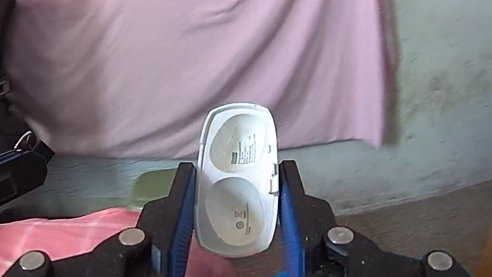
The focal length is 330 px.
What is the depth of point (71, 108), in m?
1.101
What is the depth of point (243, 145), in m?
0.109
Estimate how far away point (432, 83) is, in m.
1.130
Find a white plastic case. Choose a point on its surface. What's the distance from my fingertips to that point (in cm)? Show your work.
Where the fingertips would meet: pixel (236, 182), depth ~ 12.9 cm
White plastic case: pixel (237, 179), depth ~ 10.0 cm
Forward = object depth - fingertip depth = 10.0 - 12.9 = -2.9 cm
Right of the fingertips ~ 0.0 cm
Down from the fingertips ~ -0.9 cm
Total distance = sqrt(forward**2 + right**2 + down**2) = sqrt((-2.9)**2 + 0.0**2 + (-0.9)**2) = 3.0 cm
